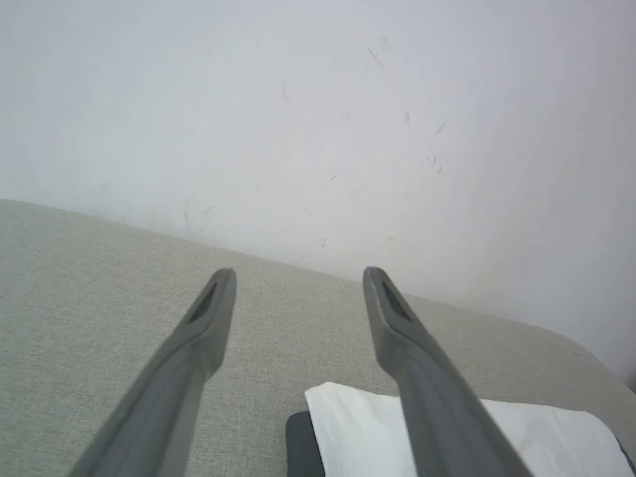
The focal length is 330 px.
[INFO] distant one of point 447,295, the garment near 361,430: point 447,295
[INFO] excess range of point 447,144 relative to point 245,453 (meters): 0.326
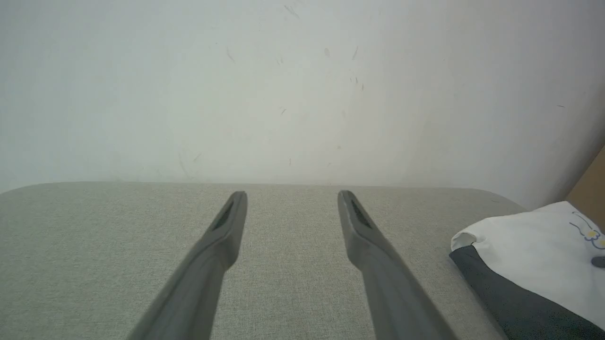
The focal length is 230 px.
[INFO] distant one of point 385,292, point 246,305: point 246,305
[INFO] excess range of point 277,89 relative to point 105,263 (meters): 0.261
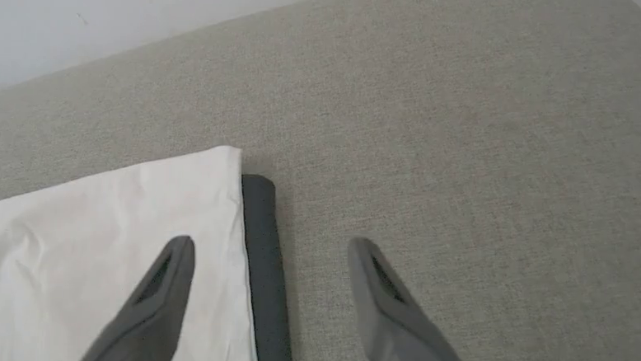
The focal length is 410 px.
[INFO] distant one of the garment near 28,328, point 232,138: point 232,138
